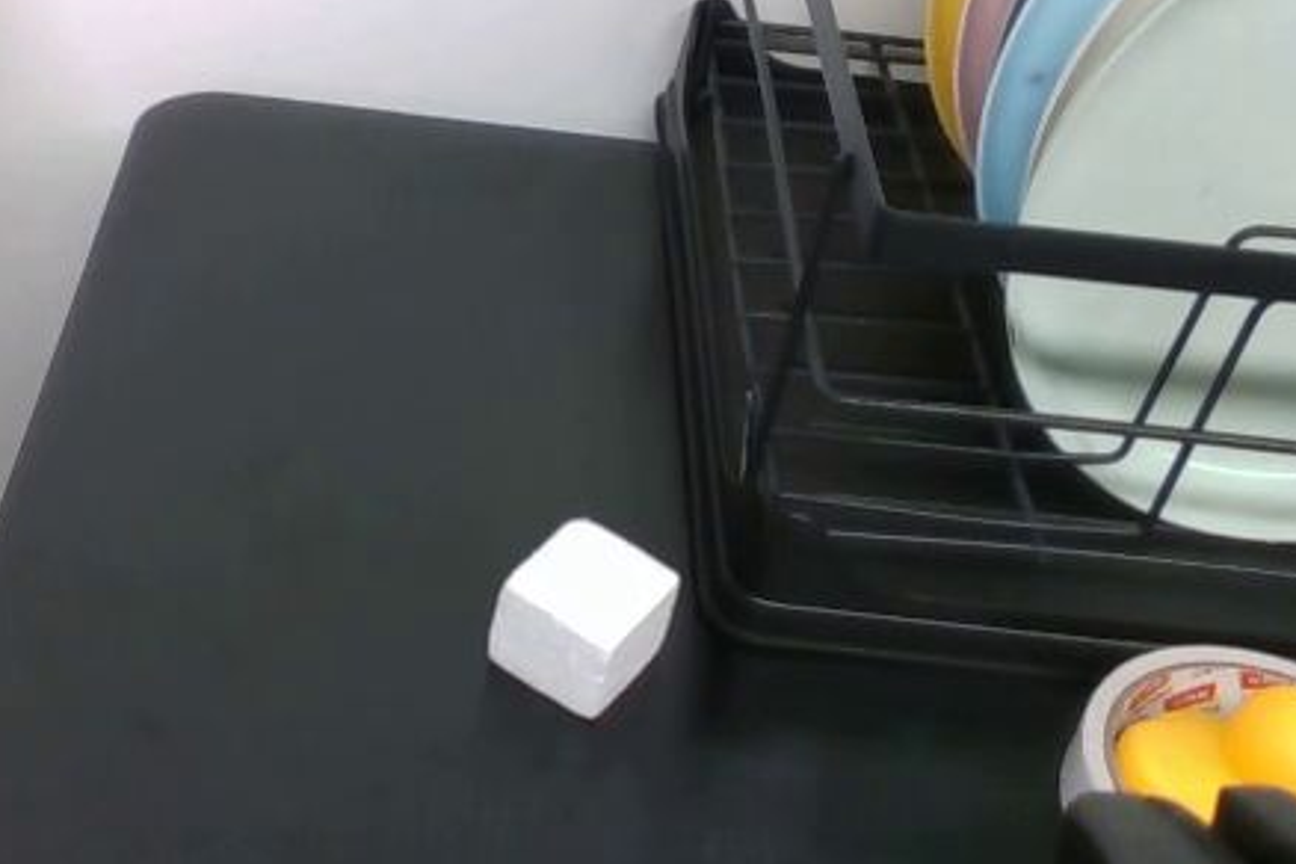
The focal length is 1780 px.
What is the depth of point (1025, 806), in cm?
45.4
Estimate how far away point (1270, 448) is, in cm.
48.3
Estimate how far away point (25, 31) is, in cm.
73.3
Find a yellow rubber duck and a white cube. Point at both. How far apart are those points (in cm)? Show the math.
Yellow rubber duck: at (1241, 753), depth ≈ 43.8 cm
White cube: at (584, 613), depth ≈ 45.2 cm
Offset in the image plane ≈ 16.2 cm
Depth offset = 45.2 - 43.8 = 1.4 cm
Distance = √(offset in the image plane² + depth offset²) = √(16.2² + 1.4²) = 16.3 cm
